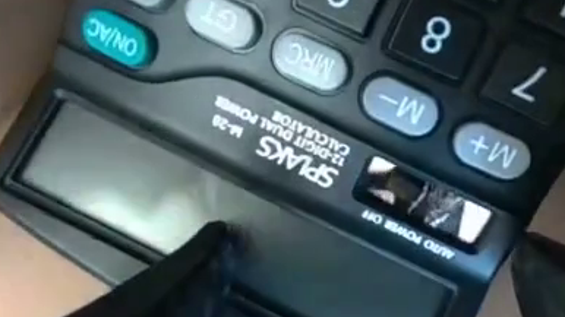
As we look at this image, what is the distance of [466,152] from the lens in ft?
0.31

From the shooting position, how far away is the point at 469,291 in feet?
0.33

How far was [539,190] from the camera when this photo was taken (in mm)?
93

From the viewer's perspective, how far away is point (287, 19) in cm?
9.9

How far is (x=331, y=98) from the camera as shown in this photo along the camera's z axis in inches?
3.93

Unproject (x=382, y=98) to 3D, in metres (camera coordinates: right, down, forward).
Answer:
(0.021, -0.012, 0.096)

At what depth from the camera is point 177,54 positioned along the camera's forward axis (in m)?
0.11

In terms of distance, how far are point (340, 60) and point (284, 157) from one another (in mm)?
24

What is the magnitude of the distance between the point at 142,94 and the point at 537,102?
0.08 metres

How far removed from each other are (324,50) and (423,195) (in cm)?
3.7

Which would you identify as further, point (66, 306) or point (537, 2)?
point (66, 306)

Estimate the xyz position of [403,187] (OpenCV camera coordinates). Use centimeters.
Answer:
(2.6, 0.6, 10.0)

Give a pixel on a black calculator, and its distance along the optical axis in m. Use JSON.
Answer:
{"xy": [308, 70], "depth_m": 0.099}

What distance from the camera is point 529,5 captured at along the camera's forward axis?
85 mm

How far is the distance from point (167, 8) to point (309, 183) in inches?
1.91

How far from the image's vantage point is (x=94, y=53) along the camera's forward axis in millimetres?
113
